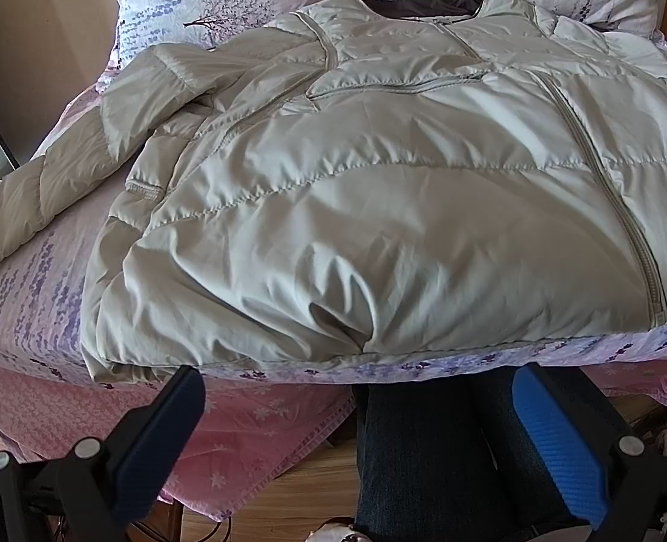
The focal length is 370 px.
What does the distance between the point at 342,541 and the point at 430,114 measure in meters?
0.37

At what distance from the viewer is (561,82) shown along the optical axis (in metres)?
0.21

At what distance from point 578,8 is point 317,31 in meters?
0.43

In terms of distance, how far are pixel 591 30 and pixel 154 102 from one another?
0.58 meters

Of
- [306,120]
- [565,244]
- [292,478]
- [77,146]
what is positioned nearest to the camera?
[565,244]

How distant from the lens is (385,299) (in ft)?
0.39

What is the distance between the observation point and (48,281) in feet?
0.78

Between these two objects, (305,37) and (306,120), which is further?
(305,37)

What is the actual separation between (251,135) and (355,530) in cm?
35.9

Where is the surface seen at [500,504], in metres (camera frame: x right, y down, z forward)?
(0.157, 0.227, 0.281)

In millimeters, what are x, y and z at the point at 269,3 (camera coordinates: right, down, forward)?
(-102, -388, 436)

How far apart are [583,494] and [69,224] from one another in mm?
381

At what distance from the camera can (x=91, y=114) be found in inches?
13.88

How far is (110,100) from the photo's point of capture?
33.0cm

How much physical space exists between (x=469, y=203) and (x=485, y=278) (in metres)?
0.04

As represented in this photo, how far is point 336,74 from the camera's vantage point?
0.813 ft

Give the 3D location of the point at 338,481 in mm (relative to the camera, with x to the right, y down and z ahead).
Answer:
(5, 512, 802)

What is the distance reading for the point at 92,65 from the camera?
1.994 ft

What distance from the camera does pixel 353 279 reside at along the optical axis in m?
0.12

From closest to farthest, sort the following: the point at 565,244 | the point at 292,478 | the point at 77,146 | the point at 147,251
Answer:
the point at 565,244 → the point at 147,251 → the point at 77,146 → the point at 292,478

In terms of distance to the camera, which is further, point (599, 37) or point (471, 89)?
point (599, 37)

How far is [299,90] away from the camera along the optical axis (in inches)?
9.77

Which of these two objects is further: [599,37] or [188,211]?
[599,37]
